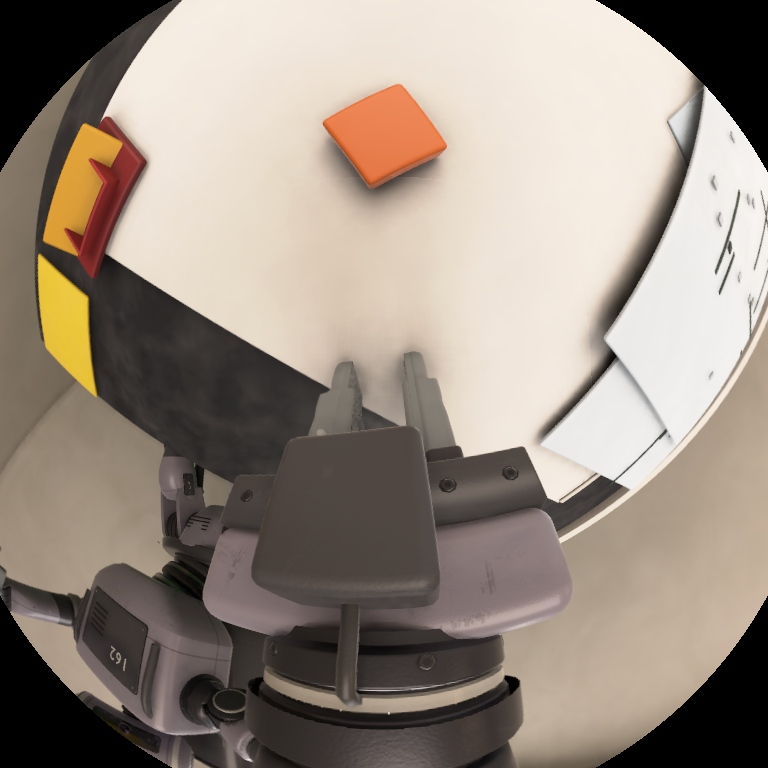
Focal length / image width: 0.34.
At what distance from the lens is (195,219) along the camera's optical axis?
0.098 m

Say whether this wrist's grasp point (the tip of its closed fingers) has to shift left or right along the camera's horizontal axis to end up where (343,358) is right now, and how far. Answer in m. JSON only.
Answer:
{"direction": "left", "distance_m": 0.022}

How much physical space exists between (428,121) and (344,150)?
36mm

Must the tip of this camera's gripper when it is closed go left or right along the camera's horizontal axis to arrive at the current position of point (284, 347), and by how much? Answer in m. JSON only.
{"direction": "left", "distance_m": 0.057}

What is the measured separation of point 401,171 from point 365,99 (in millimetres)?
38

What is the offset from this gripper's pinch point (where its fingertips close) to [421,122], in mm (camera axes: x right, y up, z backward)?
(16, 99, 91)

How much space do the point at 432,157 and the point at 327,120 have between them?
0.048 metres

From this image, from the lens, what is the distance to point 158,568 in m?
0.812

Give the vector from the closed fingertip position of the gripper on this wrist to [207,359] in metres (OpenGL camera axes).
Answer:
(-0.131, 0.014, -0.009)

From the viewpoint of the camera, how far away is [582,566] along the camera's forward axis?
2.247 feet

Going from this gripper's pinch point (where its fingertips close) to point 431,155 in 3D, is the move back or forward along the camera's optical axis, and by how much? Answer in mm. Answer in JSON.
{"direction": "back", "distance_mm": 80}

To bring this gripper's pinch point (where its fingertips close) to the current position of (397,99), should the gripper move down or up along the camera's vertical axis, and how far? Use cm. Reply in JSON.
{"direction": "up", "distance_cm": 10.9}

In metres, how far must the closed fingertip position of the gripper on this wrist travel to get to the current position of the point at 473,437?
0.089

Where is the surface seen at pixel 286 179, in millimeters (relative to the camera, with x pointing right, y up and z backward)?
(-46, 97, -93)

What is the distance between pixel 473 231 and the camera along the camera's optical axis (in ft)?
0.360

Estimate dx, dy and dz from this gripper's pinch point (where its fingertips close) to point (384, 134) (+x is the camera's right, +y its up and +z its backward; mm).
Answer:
(2, 94, 87)

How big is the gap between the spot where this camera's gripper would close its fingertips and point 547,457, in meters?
0.182

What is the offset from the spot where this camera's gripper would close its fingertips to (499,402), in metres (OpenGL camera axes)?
(0.081, -0.017, -0.013)

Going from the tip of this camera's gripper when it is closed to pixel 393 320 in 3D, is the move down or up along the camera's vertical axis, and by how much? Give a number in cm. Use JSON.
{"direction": "up", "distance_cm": 2.9}

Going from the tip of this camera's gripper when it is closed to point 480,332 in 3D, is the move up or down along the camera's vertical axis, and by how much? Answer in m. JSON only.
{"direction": "up", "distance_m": 0.025}
